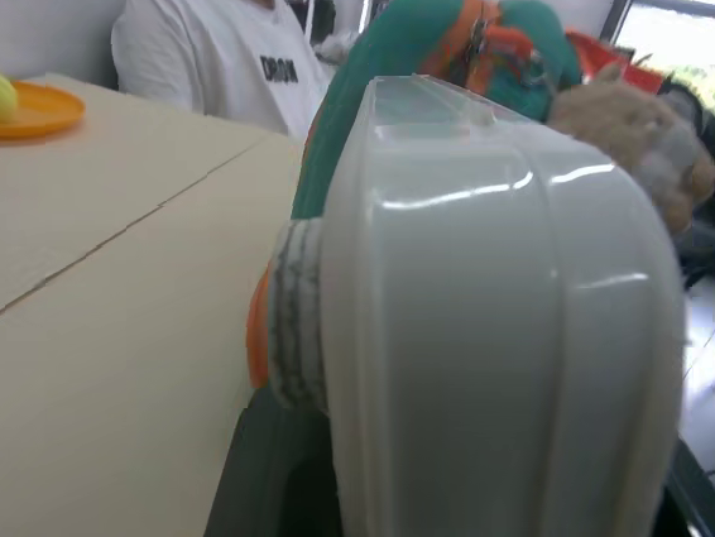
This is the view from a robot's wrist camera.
**What distance separates pixel (164,195) from pixel (507,428) (inches)? Number only.**
18.6

**What distance separates pixel (380,498) from pixel (524,422) (inches)? Number only.**
0.7

**What distance separates pixel (274,382) from pixel (161,195) (inches)? Number only.**
17.8

**Compute the depth of pixel (274,382) in camera coordinates. Give it in inches. Number only.**
2.5

**closer to camera: pixel (164,195) or pixel (507,428)?**
pixel (507,428)

**Pixel (132,1) or pixel (380,498), which one's closer?**
pixel (380,498)

**At what distance from the camera does pixel (524,422) appear (inches)? Number only.**
2.1

